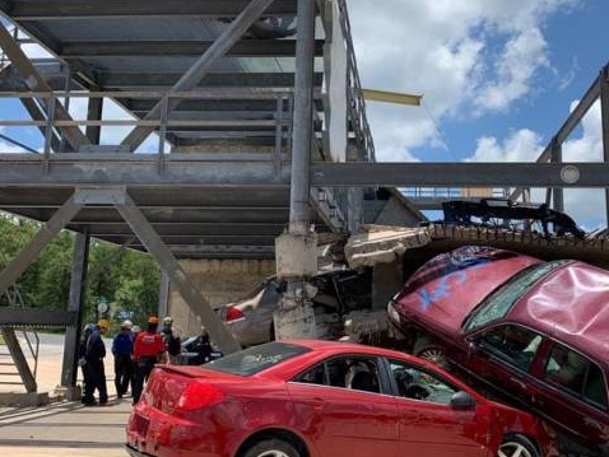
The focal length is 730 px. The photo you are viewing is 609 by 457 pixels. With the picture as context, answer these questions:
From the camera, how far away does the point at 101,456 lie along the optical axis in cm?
832

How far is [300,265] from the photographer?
29.7 feet

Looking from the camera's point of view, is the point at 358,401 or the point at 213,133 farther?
the point at 213,133

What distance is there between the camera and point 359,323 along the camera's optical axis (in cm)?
956

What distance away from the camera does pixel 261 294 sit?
1211 centimetres

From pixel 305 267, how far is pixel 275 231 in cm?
513

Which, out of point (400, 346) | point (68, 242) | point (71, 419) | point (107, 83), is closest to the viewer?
point (400, 346)

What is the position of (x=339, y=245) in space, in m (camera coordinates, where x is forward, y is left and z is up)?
(11.05, -0.53, -0.25)

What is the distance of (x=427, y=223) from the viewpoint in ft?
32.2

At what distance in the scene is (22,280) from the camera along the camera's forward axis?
63.2 metres

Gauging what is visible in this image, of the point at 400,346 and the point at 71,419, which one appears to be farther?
the point at 71,419

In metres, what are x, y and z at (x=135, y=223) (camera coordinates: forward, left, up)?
(9.89, 2.25, 0.07)

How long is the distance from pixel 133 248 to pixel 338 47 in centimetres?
770

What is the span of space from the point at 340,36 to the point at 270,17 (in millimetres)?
1788

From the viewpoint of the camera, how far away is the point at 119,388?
14.8 meters

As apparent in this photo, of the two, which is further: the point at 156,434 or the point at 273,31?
the point at 273,31

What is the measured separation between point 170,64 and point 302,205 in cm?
588

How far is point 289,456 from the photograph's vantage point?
5.61 metres

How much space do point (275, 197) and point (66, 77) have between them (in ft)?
18.0

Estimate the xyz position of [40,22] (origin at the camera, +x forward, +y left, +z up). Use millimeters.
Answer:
(12340, 4435, 3473)

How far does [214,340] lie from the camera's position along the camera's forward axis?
9629 millimetres

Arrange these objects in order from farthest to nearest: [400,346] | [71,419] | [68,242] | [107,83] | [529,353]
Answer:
[68,242] → [107,83] → [71,419] → [400,346] → [529,353]

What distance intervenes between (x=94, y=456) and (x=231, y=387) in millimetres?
3551
